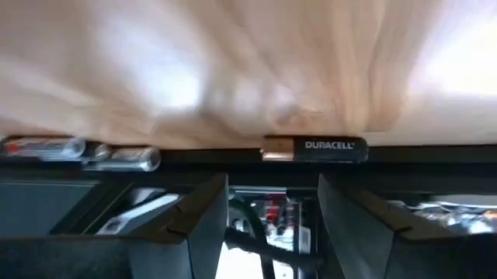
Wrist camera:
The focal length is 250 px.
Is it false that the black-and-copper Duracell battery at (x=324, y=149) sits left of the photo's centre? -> yes
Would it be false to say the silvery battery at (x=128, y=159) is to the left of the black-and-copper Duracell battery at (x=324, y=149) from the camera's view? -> no
